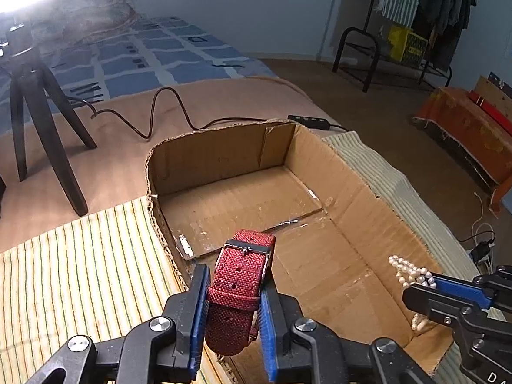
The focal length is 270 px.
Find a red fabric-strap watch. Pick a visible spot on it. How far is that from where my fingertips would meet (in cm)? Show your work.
Where the fingertips would meet: pixel (229, 275), depth ≈ 13.1 cm
Red fabric-strap watch: pixel (240, 278), depth ≈ 10.0 cm
Ahead = object depth − fingertip depth = 10.0 − 13.1 = -3.1 cm
Right of the fingertips ≈ 0.4 cm
Down from the fingertips ≈ -0.7 cm
Distance = √(ahead² + right² + down²) = √((-3.1)² + 0.4² + (-0.7)²) = 3.2 cm
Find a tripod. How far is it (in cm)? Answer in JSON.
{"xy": [45, 124], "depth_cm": 20.3}
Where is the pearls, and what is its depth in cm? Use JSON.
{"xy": [410, 272], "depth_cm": 14.0}
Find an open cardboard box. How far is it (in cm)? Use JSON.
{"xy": [382, 209], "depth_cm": 20.9}
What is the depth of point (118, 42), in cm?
73.6
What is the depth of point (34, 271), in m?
0.193
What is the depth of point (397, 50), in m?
1.441
